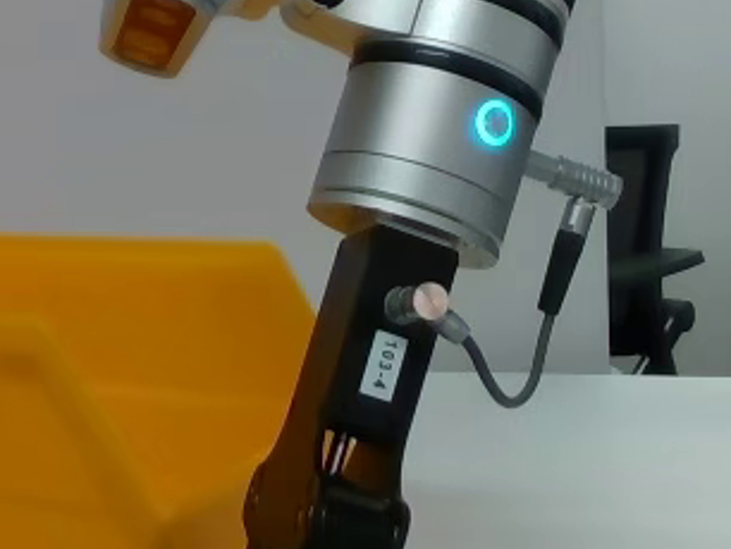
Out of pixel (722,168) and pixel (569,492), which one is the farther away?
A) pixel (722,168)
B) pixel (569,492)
A
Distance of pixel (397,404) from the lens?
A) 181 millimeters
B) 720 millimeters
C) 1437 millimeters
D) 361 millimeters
D
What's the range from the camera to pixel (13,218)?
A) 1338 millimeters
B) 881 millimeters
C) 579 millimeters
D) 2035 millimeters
B
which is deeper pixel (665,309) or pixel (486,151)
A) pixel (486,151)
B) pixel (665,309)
B
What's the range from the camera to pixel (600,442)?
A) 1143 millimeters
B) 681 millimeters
B
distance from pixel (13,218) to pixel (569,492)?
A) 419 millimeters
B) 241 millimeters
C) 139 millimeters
A
